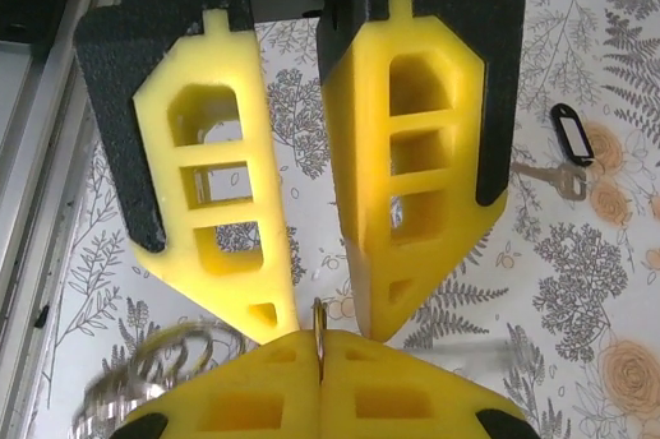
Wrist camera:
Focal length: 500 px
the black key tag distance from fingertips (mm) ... 310
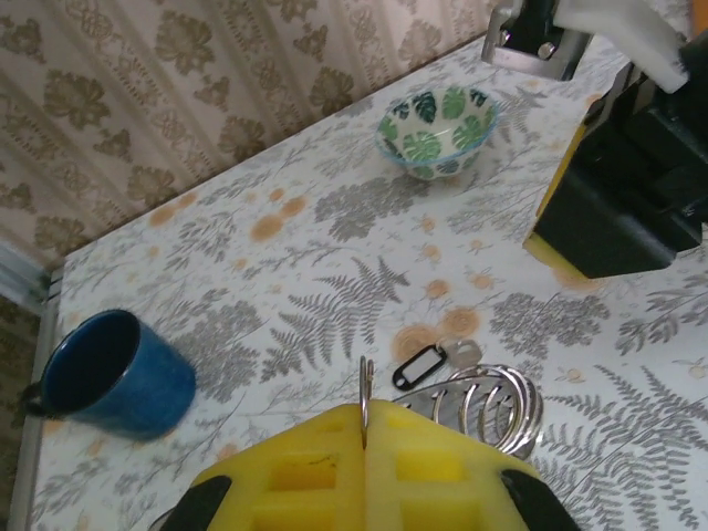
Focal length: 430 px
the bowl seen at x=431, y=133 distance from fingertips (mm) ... 440
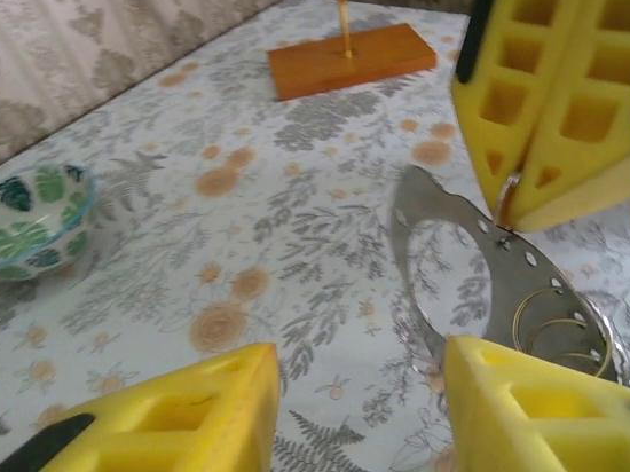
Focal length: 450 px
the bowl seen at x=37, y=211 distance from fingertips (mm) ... 438
